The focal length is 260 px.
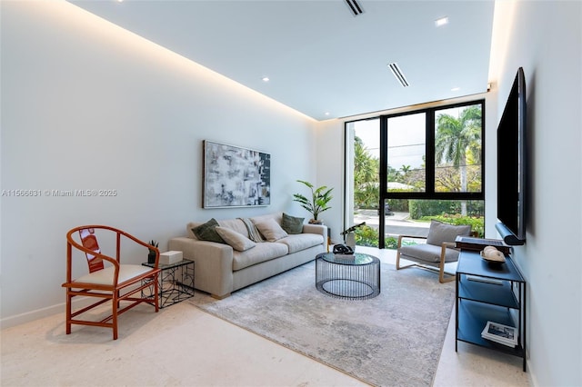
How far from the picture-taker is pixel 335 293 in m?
3.19

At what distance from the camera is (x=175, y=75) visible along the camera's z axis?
3.59 meters

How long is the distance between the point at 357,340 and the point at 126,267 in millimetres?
2231

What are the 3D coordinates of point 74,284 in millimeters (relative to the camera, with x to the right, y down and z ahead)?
(-1809, 762, 2195)

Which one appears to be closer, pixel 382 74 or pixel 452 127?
pixel 382 74

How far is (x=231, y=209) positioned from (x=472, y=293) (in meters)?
3.38

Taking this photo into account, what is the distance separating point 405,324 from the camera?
245 cm

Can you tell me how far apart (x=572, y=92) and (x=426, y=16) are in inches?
76.4

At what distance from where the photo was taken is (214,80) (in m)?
4.10

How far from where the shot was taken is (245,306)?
9.23 feet

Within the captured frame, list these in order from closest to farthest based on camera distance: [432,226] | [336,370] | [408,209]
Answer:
[336,370] < [432,226] < [408,209]

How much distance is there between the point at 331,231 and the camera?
6.16 m

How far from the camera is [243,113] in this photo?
459 cm

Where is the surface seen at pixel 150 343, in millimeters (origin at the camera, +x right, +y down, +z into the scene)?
(-1123, 1203, 2104)

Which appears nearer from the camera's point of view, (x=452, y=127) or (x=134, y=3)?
(x=134, y=3)

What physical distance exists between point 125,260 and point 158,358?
1622 mm

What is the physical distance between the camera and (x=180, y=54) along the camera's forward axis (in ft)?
11.0

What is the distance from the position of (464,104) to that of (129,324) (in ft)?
19.5

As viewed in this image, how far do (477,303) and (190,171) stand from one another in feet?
12.4

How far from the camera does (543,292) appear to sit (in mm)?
1492

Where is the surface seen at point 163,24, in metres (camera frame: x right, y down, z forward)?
(-1.33, -1.75, 2.74)

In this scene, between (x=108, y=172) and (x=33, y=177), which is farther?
(x=108, y=172)

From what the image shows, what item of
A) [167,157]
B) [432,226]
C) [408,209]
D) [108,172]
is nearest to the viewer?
[108,172]
